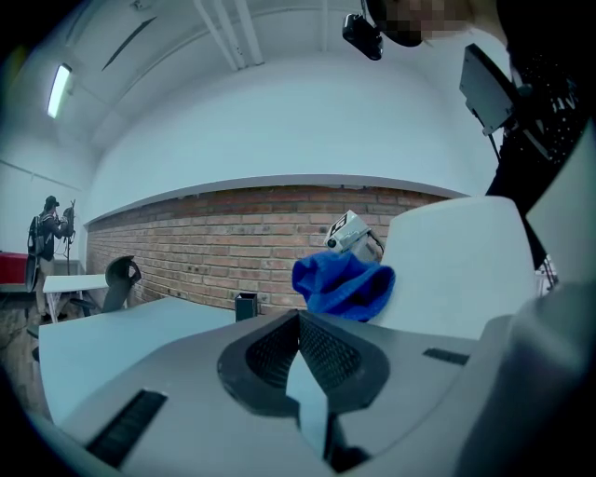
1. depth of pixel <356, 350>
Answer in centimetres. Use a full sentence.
Seen from the camera, pixel <356, 350> lies at a depth of 5.4 centimetres.
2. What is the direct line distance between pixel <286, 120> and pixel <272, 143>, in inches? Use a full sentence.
The segment joining pixel <286, 120> and pixel <272, 143> has a length of 7.2 inches.
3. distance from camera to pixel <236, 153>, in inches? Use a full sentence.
Measured from the camera, pixel <236, 153> is 25.5 inches away.
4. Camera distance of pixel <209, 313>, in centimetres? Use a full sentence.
In camera coordinates, pixel <209, 313> has a depth of 62.4 centimetres.
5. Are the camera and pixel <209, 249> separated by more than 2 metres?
No.
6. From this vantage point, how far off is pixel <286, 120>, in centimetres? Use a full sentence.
Along the camera's viewing axis, pixel <286, 120> is 64.8 centimetres out.
